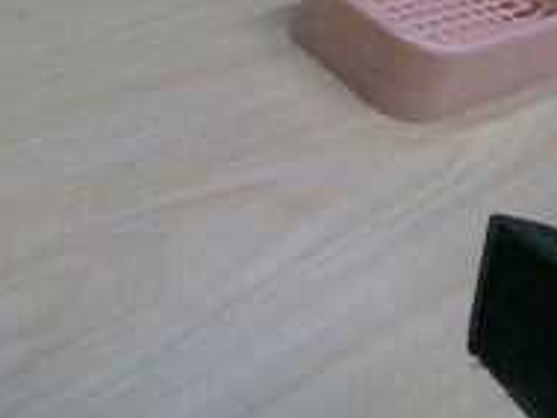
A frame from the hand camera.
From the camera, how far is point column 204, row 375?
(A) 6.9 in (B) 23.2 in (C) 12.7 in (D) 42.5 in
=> A
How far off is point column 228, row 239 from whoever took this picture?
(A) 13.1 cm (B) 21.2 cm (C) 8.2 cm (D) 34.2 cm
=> B
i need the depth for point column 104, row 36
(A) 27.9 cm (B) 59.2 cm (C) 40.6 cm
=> A
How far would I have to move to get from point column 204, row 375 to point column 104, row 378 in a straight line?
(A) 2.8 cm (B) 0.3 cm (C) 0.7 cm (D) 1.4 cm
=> A
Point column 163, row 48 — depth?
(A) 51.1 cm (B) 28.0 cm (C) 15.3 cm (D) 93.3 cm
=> B
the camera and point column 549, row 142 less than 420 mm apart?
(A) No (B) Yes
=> B
